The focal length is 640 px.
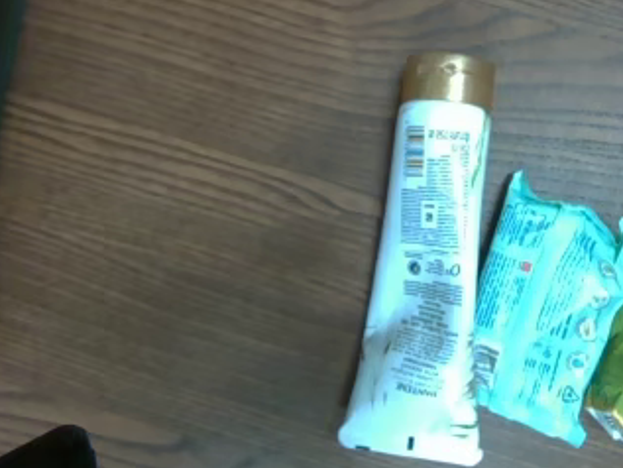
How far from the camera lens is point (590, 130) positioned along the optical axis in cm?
34.4

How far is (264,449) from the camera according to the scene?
375mm

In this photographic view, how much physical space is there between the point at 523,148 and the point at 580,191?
4.1 cm

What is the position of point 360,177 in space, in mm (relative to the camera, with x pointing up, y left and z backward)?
(32, -29, -366)

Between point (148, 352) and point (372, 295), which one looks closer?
point (372, 295)

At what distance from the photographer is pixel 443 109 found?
0.310 metres

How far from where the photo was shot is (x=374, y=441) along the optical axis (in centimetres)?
33.9

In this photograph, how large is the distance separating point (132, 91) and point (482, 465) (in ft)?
0.964

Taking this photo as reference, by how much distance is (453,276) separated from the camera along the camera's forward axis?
311 mm

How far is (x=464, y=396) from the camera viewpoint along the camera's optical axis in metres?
0.317

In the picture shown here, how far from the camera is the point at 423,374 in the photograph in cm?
31.9

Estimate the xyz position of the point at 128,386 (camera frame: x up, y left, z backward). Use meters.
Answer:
(-0.088, 0.103, -0.389)

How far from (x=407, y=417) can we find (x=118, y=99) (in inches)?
9.54

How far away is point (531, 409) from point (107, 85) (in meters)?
0.300

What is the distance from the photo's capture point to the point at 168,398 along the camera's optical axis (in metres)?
0.385

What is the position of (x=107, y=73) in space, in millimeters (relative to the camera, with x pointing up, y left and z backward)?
(92, 115, -391)

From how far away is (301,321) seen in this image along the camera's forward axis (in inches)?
14.63

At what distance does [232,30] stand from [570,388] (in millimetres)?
274

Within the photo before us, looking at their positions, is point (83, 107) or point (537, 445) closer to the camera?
point (537, 445)

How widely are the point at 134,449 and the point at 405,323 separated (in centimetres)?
17.8
